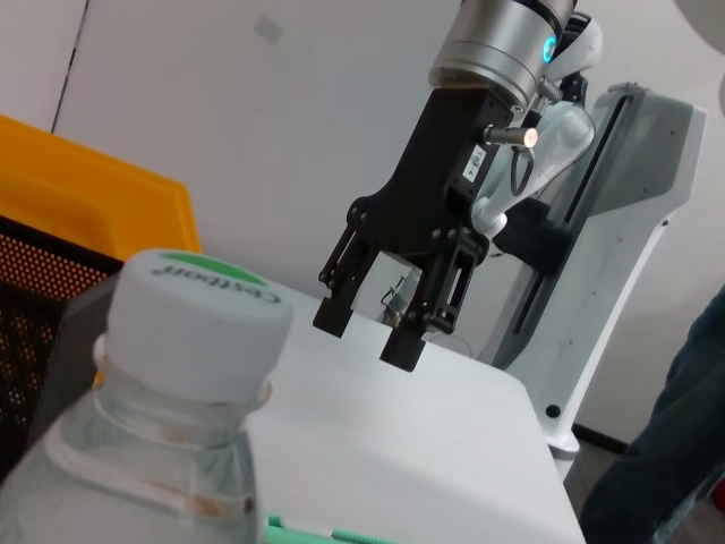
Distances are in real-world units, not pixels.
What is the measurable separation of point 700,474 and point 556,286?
0.71 metres

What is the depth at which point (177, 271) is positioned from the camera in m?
0.12

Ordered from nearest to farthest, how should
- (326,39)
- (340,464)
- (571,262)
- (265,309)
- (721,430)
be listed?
1. (265,309)
2. (340,464)
3. (326,39)
4. (721,430)
5. (571,262)

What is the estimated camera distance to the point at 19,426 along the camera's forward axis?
0.28 m

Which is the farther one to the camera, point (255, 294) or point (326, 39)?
point (326, 39)

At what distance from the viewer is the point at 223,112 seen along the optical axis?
78.8 cm

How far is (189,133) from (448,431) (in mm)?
460

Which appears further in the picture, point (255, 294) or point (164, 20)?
point (164, 20)

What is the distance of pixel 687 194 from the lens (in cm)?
177.6

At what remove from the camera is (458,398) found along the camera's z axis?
24.84 inches

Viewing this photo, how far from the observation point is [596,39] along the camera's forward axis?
6.263 ft

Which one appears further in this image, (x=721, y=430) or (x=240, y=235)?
(x=721, y=430)

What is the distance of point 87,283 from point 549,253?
5.662 feet

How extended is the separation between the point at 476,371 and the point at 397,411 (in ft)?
0.64

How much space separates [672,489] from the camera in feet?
4.24

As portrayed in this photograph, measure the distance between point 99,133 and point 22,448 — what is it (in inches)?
23.46

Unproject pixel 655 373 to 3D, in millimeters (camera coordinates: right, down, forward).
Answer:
(1148, 379, 2660)

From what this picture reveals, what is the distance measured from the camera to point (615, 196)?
1.85 m

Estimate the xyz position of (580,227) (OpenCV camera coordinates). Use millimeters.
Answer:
(615, -129, 1889)

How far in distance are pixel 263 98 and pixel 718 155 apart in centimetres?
220.0

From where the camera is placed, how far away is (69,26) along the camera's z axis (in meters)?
0.76

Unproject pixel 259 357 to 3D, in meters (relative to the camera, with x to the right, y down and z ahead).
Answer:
(-0.017, 0.015, 0.121)

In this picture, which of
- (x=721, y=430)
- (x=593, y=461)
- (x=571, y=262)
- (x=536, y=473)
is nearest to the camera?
(x=536, y=473)
